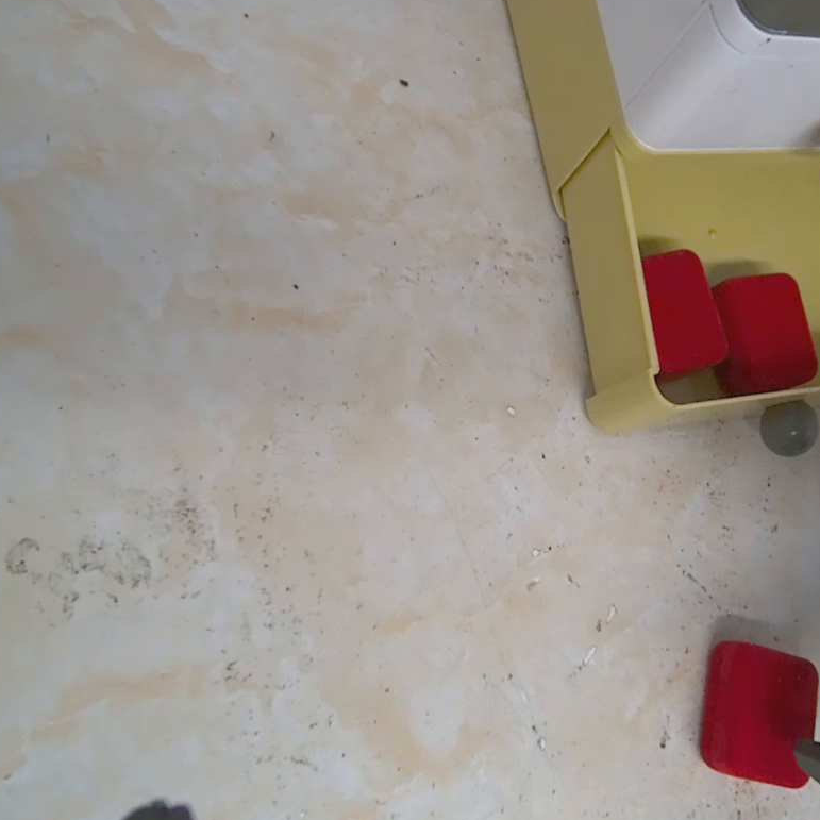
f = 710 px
Which direction, left or right, would a camera pan that heads away from the red box seen at column 758, row 683? Answer: left
To make the centring error on the red box seen at column 758, row 683 worse, should the camera be rotated right or left? Answer: left
